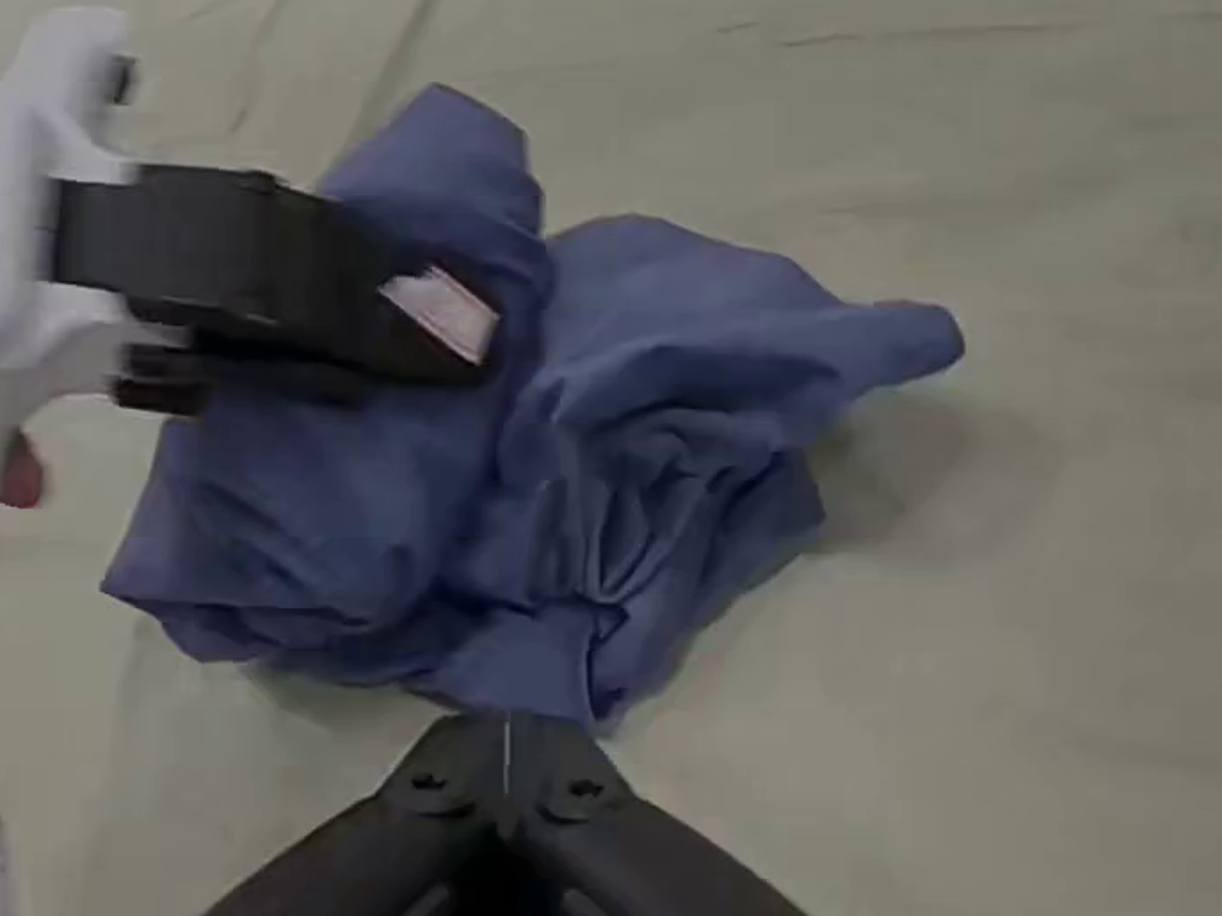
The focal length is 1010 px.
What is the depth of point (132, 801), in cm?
32.8
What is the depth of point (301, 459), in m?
0.277
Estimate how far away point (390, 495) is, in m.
0.276
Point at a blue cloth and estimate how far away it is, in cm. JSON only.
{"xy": [522, 541], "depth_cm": 28.1}
